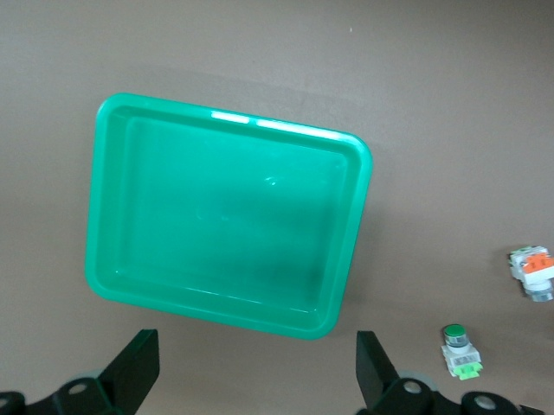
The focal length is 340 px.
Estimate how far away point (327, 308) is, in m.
0.425
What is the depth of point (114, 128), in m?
0.404
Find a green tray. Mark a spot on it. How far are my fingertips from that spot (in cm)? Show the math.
Where the fingertips would meet: at (258, 337), depth ~ 16.4 cm
Green tray: at (225, 225), depth ~ 44.0 cm
Forward = object depth - fingertip depth = 44.0 - 16.4 = 27.6 cm
Right of the fingertips ~ -6.1 cm
Down from the fingertips ~ -4.4 cm
Distance = sqrt(forward**2 + right**2 + down**2) = sqrt(27.6**2 + (-6.1)**2 + (-4.4)**2) = 28.6 cm
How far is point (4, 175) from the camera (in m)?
0.446
